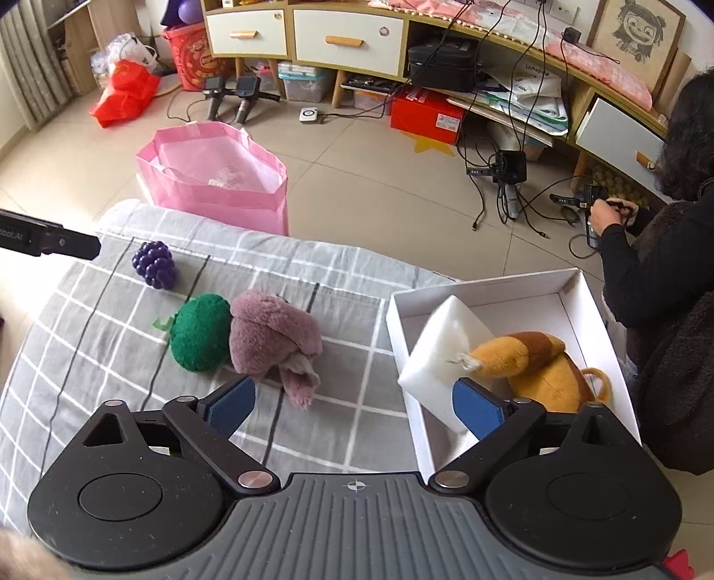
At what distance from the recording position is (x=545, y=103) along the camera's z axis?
25.45 inches

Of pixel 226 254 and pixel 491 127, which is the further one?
pixel 491 127

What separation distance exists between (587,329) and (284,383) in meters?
0.315

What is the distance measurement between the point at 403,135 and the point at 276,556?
1.022 m

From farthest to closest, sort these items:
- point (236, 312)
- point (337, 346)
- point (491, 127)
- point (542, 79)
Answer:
point (491, 127) > point (542, 79) > point (337, 346) > point (236, 312)

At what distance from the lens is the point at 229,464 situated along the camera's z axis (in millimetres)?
63

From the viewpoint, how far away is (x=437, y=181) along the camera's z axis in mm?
807

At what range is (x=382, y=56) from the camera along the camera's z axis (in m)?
0.709

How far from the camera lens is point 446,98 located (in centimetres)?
74.4

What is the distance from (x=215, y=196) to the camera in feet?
1.218

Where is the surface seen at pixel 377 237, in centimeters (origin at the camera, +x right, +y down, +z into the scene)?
(4.1, -16.9, 72.6)

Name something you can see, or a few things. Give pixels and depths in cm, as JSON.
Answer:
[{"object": "checked cloth", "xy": [112, 339], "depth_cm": 29.5}, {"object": "mauve plush", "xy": [275, 341], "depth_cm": 23.9}]

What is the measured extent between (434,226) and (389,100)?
479mm

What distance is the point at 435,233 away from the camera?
28.95 inches

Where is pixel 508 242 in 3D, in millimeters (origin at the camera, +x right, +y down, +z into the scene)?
(363, -174, 739)

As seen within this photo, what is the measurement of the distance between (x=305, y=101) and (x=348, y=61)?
252 mm

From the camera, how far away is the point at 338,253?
0.352m

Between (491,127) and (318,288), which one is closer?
(318,288)
